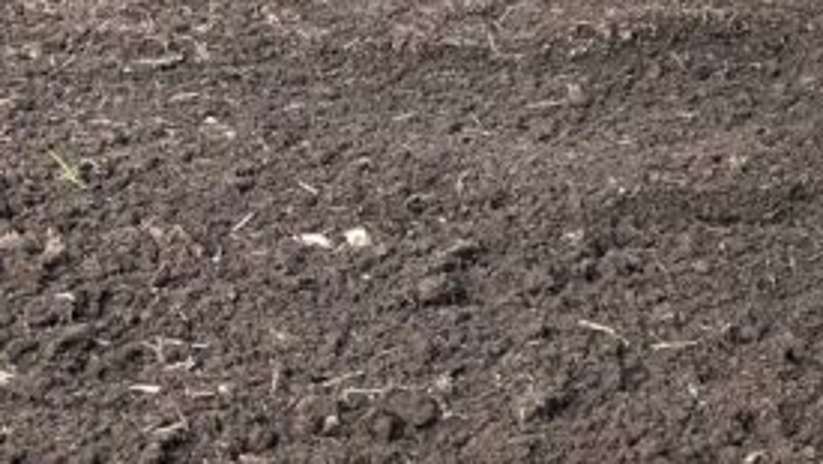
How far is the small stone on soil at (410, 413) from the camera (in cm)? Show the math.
Opposite edges: (383, 421), (439, 402)
Real size ≈ 9.6 cm
Size in pixels = √((439 − 383)² + (421 − 402)²) = 59 px
Focal length ≈ 1930 px
Depth = focal length × real size / size in pixels = 1930 × 9.6 / 59 = 314.0 cm
